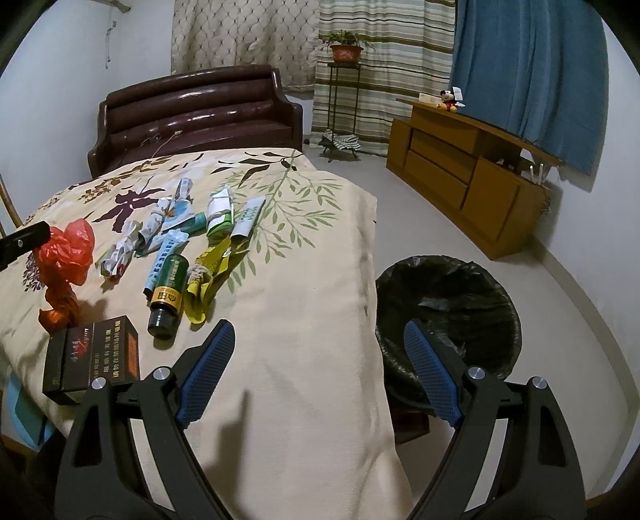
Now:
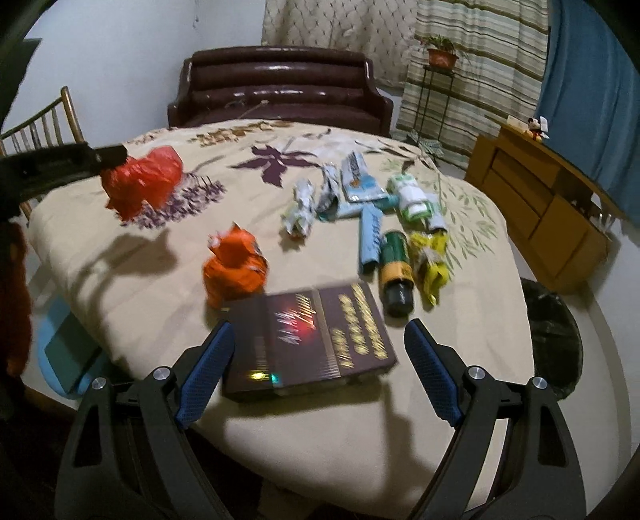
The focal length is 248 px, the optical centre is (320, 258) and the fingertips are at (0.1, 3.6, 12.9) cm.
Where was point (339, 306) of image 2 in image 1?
[103, 336]
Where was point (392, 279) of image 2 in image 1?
[151, 305]
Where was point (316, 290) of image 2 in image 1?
[94, 324]
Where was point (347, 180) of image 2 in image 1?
[168, 210]
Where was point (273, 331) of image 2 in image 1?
[68, 354]
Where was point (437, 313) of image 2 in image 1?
[202, 330]
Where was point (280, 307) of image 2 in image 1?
[74, 337]
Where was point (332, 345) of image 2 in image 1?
[92, 364]
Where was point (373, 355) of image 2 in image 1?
[111, 373]
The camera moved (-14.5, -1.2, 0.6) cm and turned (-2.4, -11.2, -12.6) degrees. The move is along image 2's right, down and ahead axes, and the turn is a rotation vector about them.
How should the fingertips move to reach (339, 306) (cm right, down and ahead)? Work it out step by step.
In image 1: (103, 336)
Lens distortion: too large to triangulate
Depth by eye ≈ 13.9 cm
Right of the camera = (x − centre x) × depth / focal length = (339 − 320) × 13.9 / 248 = 1.1 cm
Down from the camera = (y − centre y) × depth / focal length = (306 − 258) × 13.9 / 248 = 2.7 cm
From the fingertips = (right, down, depth) − fingertips = (1.1, 2.7, 13.9) − (0.1, 3.6, 12.9) = (1.0, -0.9, 1.0) cm
Between the fingers? maybe
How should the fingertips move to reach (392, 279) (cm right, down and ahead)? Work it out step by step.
In image 1: (151, 305)
Lens distortion: too large to triangulate
Depth by eye ≈ 16.5 cm
Right of the camera ≈ 5.0 cm
Down from the camera ≈ 1.5 cm
From the fingertips = (right, down, depth) − fingertips = (5.0, 1.5, 16.5) − (0.1, 3.6, 12.9) = (4.9, -2.1, 3.6) cm
Between the fingers? no
